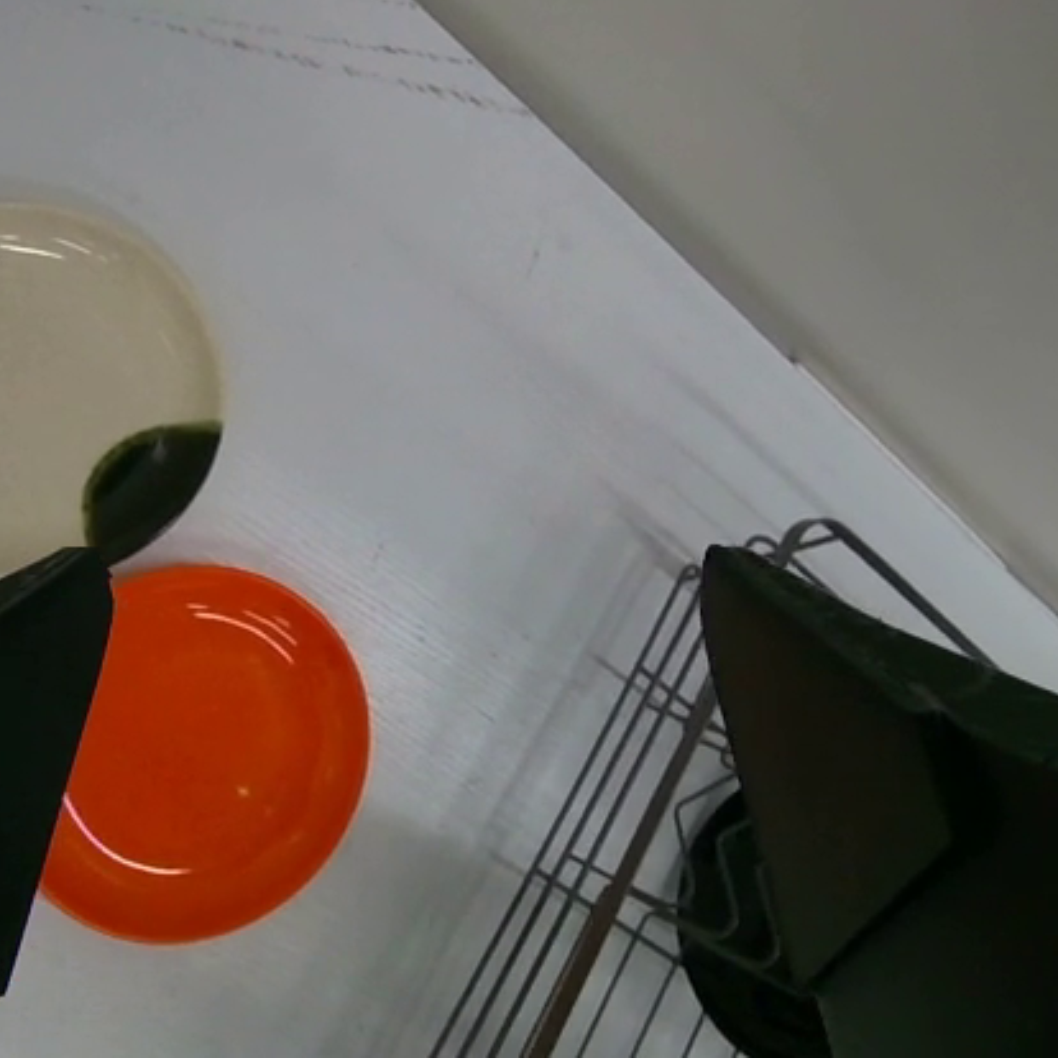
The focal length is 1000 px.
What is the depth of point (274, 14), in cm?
46.6
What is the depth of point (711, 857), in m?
0.521
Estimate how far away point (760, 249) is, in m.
0.542
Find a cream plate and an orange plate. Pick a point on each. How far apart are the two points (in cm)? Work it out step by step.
Cream plate: at (16, 369), depth ≈ 40.2 cm
Orange plate: at (221, 757), depth ≈ 42.2 cm
Gap in the image plane ≈ 18.1 cm
Depth gap = 42.2 - 40.2 = 2.0 cm
Total distance = √(gap in the image plane² + depth gap²) = √(18.1² + 2.0²) = 18.2 cm
